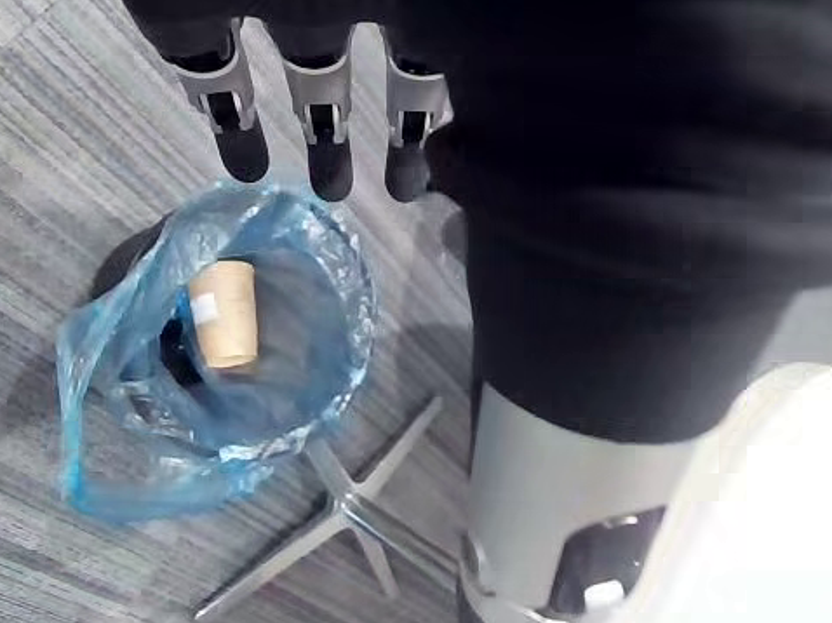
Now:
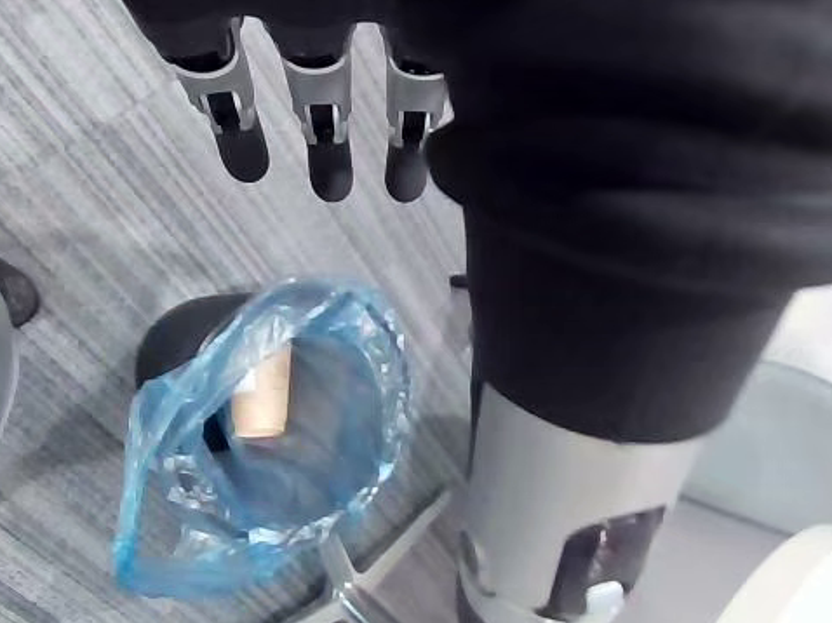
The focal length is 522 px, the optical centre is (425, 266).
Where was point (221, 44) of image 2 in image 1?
on the gripper
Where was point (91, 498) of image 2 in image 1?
hidden
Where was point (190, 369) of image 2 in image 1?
[120, 291]
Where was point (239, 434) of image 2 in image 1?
[210, 364]
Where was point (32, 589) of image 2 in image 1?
[29, 538]
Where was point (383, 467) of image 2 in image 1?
[354, 372]
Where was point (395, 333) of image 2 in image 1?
[348, 234]
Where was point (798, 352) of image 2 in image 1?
hidden
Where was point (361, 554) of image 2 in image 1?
[359, 466]
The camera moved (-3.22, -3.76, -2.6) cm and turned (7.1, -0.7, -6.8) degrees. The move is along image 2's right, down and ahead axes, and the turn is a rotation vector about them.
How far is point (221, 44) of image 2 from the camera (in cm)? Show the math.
Same point in image 1: it moves with the camera, so can't triangulate
Depth ~ 10.6 cm
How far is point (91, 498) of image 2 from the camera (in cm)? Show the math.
Same point in image 1: hidden, so can't triangulate
Depth ~ 55.2 cm
